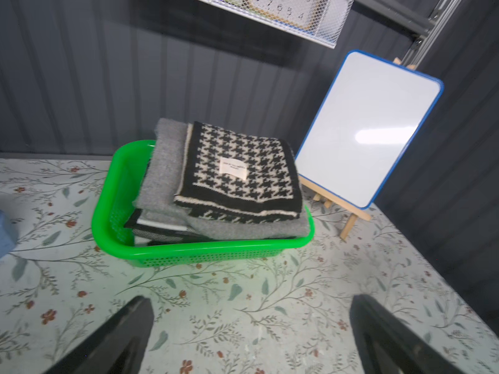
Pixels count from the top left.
Are my finger tips less than 20 inches off from the houndstooth scarf at pixel (260, 199)?
=> yes
The green basket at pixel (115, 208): nearer than 30 inches to the end effector's fingertips?
=> yes
